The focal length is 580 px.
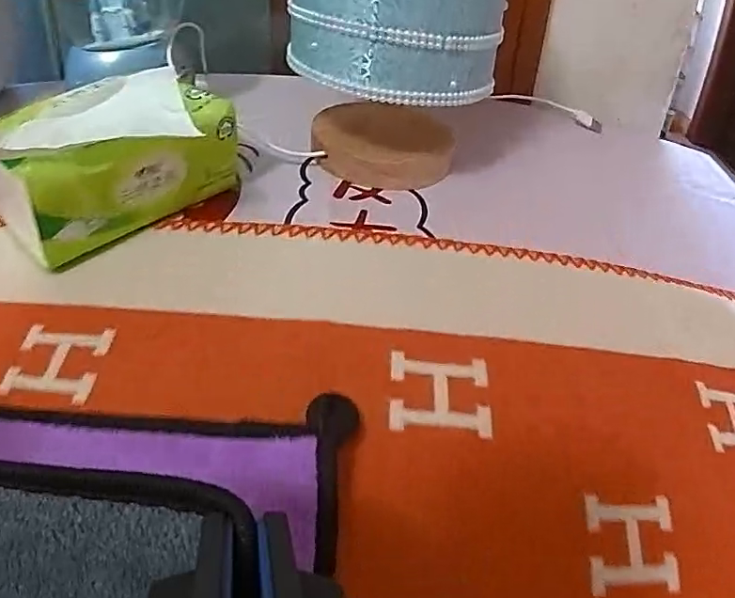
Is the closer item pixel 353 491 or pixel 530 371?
pixel 353 491

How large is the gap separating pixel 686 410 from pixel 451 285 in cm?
14.5

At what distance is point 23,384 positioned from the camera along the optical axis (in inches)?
8.74

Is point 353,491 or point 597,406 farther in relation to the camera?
point 597,406

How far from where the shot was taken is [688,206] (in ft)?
1.440

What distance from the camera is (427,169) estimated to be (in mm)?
379

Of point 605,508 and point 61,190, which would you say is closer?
point 605,508

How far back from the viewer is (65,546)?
12.2 centimetres

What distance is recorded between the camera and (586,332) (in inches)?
11.66

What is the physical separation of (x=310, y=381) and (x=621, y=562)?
155mm

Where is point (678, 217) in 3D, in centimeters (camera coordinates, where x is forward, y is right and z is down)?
(41.8, 25.6, -7.2)

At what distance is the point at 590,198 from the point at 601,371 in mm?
179

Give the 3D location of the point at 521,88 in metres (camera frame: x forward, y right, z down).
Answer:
(0.533, 0.159, -0.208)

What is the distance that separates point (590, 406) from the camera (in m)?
0.258

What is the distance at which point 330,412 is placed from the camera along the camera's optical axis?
229 millimetres

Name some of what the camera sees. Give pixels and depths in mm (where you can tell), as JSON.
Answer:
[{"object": "white cable", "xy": [541, 102]}, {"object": "purple strip", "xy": [71, 451]}, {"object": "green tissue pack", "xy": [118, 168], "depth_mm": 271}]

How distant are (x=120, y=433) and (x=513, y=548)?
0.158m

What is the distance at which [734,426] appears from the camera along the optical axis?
263 millimetres
